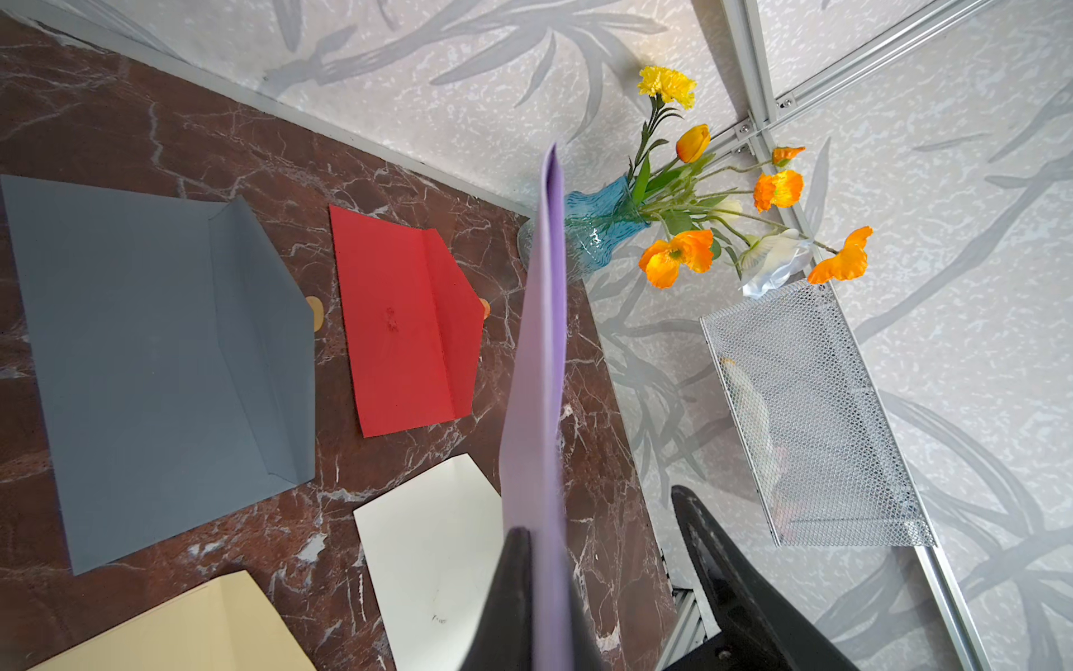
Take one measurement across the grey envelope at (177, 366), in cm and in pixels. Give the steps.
Real size ≈ 21.9 cm
Edges: (145, 194), (206, 521)
Apparent size = √((206 - 145)² + (521 - 194)²) = 333 px
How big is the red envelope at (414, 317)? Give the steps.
Real size ≈ 21.9 cm
Edges: (401, 225), (429, 424)
Apparent size = √((429 - 401)² + (424 - 225)²) = 201 px
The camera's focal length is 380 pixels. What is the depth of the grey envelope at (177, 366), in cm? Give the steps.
Depth = focal length × real size / apparent size = 380 × 21.9 / 333 = 25.0 cm
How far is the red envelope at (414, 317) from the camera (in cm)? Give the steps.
Depth = focal length × real size / apparent size = 380 × 21.9 / 201 = 41.4 cm
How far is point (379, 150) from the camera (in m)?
0.465
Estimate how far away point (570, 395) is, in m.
0.619
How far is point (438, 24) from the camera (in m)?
0.378
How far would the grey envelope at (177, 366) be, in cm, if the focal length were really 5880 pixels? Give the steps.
Depth = focal length × real size / apparent size = 5880 × 21.9 / 333 = 386.7 cm
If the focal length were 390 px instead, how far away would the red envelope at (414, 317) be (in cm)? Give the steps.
Depth = focal length × real size / apparent size = 390 × 21.9 / 201 = 42.5 cm
